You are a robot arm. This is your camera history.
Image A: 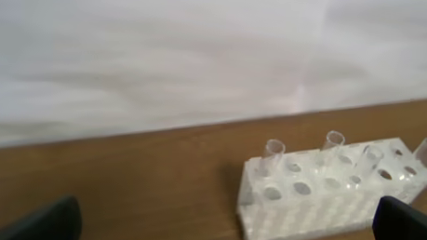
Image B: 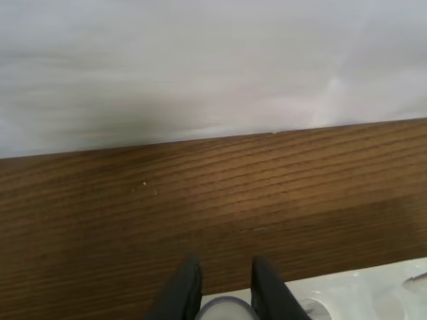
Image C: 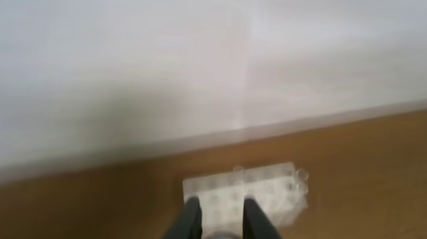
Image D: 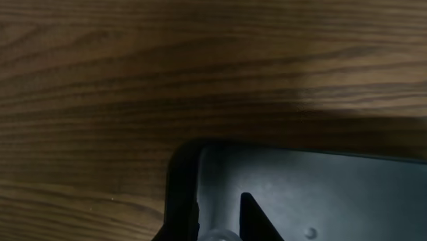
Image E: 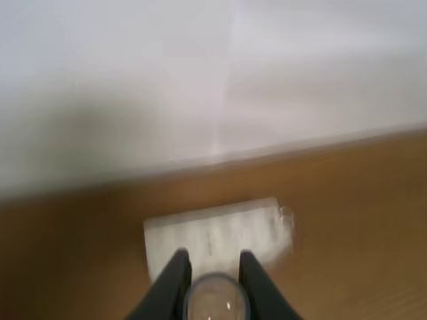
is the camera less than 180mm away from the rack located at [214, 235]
no
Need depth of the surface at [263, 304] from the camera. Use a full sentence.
The distance from the camera to the surface at [263, 304] is 64mm.
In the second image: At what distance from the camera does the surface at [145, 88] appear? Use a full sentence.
Looking through the camera, the surface at [145, 88] is about 215mm away.
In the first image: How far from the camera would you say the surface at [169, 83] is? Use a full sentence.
From where the picture was taken, the surface at [169, 83] is about 383mm away.
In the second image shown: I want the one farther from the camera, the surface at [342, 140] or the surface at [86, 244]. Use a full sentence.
Looking at the surface at [342, 140] and the surface at [86, 244], the one further back is the surface at [342, 140].
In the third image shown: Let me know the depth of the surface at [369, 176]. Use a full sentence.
Measured from the camera, the surface at [369, 176] is 484mm away.
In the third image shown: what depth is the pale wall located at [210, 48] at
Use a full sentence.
The pale wall located at [210, 48] has a depth from the camera of 375mm.
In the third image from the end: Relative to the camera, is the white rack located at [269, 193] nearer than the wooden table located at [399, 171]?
yes
